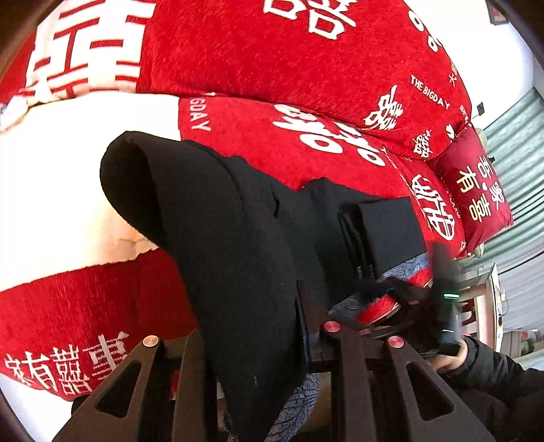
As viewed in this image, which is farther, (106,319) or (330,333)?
(106,319)

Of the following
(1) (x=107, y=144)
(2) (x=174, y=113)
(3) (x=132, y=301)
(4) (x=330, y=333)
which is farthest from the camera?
(2) (x=174, y=113)

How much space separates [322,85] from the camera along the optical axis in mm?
422

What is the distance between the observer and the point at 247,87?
39.8cm

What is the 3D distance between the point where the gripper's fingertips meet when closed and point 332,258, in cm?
17.7

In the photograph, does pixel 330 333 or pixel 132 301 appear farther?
pixel 132 301

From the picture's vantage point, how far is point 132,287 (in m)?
0.189

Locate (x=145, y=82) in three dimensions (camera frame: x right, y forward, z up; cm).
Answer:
(-27.0, 29.5, 31.7)

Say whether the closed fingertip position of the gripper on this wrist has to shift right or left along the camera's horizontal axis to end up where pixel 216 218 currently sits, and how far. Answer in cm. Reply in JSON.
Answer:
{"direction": "left", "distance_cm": 2.2}

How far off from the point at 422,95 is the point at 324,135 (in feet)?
1.845

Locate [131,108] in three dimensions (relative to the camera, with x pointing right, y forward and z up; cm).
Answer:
(-26.3, 27.4, 23.0)

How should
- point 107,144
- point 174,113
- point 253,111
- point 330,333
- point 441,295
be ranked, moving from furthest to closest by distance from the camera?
point 253,111 > point 174,113 > point 107,144 > point 441,295 > point 330,333

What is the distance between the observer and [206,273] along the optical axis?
72mm

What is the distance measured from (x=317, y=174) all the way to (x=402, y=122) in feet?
1.891

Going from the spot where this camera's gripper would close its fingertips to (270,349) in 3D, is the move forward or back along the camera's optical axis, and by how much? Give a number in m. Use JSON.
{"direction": "back", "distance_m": 0.058}

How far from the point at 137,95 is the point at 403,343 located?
0.517 meters

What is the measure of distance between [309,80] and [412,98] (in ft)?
1.546

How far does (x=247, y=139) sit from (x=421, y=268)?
1.410 feet

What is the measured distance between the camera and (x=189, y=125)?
0.321 metres

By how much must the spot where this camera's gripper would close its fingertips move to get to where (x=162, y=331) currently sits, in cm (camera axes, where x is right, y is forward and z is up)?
(-12.0, 5.7, -7.3)

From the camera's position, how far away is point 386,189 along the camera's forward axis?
0.468m

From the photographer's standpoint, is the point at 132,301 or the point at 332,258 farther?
the point at 332,258

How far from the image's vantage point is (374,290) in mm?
275

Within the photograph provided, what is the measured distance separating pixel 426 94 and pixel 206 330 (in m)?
0.993

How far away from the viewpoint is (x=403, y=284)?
0.245 m

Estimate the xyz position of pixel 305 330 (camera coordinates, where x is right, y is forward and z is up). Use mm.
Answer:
(13, 77, -40)

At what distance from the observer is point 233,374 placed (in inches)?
2.40
